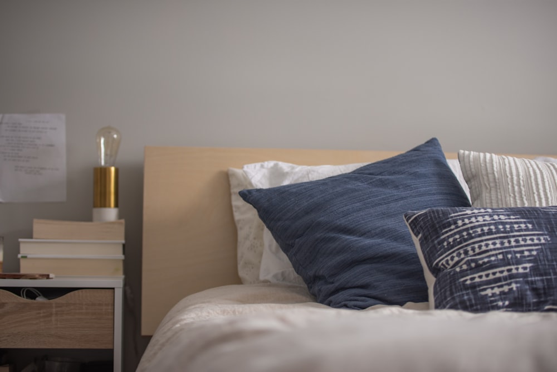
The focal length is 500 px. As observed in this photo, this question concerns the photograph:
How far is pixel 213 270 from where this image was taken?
1671mm

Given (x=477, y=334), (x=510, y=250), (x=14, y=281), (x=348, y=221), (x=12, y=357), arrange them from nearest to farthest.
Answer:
(x=477, y=334), (x=510, y=250), (x=348, y=221), (x=14, y=281), (x=12, y=357)

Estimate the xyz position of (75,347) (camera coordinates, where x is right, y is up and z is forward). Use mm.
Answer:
(-582, -461, 1436)

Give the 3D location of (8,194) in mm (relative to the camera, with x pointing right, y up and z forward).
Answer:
(-974, -30, 1809)

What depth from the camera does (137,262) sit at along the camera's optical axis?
184cm

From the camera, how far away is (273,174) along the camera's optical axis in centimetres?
160

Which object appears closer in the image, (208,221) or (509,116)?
(208,221)

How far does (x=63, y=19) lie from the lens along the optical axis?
6.12 feet

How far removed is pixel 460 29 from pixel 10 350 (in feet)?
6.88

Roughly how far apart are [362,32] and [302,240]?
1.11 metres

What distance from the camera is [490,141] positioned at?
6.68 feet

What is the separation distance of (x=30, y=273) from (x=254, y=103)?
0.97m

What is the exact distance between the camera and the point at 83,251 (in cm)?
159

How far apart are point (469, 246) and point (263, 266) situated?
0.69 metres

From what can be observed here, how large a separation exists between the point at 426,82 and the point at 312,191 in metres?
0.99

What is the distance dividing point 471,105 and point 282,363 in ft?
6.22

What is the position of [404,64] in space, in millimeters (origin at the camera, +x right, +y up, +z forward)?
(504, 483, 2000)

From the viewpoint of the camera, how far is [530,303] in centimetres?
82

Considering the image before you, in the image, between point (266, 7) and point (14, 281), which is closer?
point (14, 281)

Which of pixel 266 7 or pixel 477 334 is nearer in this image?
pixel 477 334

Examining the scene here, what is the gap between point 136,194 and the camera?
1.86m

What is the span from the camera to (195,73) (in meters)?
1.90

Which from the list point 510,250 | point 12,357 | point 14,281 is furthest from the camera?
point 12,357
